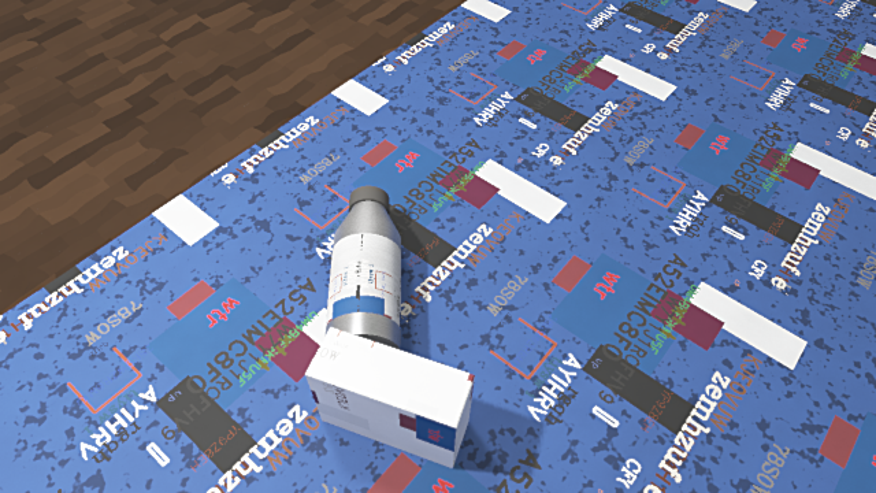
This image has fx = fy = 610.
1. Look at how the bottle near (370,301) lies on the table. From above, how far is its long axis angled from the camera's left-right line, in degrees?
88 deg
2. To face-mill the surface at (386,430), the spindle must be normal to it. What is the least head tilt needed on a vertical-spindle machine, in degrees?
90 deg
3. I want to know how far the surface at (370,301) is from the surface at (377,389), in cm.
7.0 cm
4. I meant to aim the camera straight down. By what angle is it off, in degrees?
37 deg
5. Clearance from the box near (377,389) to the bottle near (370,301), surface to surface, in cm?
0.5 cm
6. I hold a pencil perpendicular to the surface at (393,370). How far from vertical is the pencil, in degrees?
0 deg
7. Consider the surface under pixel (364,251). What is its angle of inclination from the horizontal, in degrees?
2 deg
